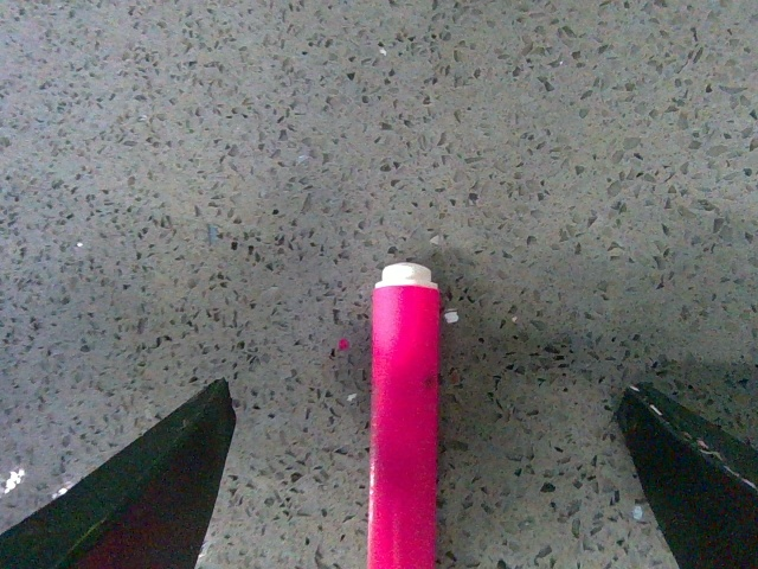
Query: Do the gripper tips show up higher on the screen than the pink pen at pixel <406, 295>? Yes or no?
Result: No
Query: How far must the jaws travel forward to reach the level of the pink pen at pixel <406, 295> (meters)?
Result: 0.013 m
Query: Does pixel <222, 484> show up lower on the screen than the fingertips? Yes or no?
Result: Yes
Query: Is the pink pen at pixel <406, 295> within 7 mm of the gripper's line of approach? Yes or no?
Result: No
